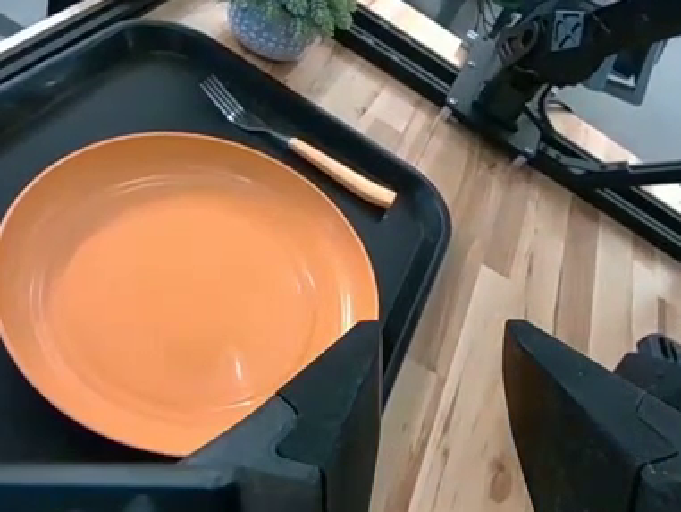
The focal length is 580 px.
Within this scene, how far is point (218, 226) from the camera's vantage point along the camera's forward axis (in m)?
0.462

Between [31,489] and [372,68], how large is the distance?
0.704 metres

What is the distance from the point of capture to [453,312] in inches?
20.21

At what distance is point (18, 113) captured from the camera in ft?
1.501

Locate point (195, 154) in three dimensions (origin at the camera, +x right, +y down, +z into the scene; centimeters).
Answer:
(-11.3, -8.0, 46.9)

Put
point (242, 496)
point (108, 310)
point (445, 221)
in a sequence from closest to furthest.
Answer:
point (242, 496) → point (108, 310) → point (445, 221)

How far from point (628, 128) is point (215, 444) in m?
3.171

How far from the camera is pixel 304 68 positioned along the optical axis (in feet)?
2.111

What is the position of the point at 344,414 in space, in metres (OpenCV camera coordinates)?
(0.001, 0.019, 0.069)

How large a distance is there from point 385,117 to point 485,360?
301mm

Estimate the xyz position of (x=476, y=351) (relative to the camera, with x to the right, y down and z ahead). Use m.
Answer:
(0.119, 0.083, 0.497)

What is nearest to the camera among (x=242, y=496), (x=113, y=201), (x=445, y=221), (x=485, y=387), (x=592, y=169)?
(x=242, y=496)

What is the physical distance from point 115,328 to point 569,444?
0.356 m

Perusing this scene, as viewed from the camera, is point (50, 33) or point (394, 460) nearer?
point (394, 460)

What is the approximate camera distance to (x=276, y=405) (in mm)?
72

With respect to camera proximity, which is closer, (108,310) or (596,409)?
(596,409)

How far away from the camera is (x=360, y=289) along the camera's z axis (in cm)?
44.7

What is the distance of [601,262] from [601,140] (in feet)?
0.847

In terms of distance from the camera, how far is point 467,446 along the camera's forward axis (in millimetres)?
437

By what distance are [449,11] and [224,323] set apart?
8.376 feet

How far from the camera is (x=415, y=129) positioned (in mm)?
657

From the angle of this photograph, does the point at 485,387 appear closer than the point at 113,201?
No

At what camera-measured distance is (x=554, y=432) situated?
7.8 cm
